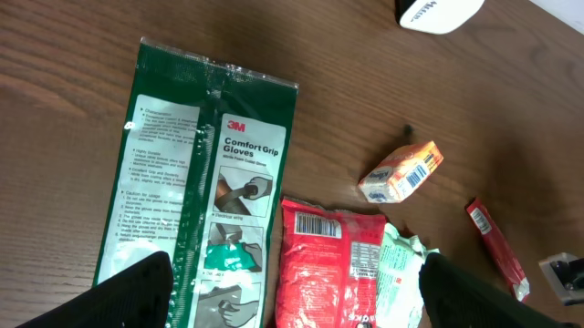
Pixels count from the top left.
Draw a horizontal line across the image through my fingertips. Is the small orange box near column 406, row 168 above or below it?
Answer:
In the image, the small orange box near column 406, row 168 is above the fingertips.
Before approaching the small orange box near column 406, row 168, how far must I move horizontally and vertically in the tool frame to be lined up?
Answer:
Aligning the claw with the small orange box near column 406, row 168 in the tool frame takes 10.7 cm to the right and 5.4 cm down.
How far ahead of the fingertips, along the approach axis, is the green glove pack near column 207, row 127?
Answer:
The along-axis distance from the fingertips to the green glove pack near column 207, row 127 works out to 17.1 cm.
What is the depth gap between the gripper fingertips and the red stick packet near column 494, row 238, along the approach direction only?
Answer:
In the pointing direction, the distance still to close between the jaws and the red stick packet near column 494, row 238 is 22.0 cm.
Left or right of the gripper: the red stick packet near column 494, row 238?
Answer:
Relative to my fingers, the red stick packet near column 494, row 238 is on my right.
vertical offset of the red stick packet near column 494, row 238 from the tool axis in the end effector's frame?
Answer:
For the arm to point straight at the red stick packet near column 494, row 238, its up/down shift in the gripper's own frame is 17.3 cm down.
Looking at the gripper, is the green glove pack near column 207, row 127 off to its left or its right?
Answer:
To reach the green glove pack near column 207, row 127, the hand has to go left.
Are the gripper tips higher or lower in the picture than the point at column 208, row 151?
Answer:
The gripper tips are lower in the picture.
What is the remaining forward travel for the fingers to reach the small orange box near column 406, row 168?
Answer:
To be level with the small orange box, the gripper must still advance 18.0 cm.
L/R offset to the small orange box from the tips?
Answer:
For the fingers to line up with the small orange box, the hand should shift 10.7 cm to the right.
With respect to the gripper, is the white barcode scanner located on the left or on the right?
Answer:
Aligning the TCP with the white barcode scanner requires a shift to the right.
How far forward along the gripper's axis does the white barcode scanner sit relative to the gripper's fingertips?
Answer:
The approach-axis offset between the TCP and the white barcode scanner is 31.4 cm.
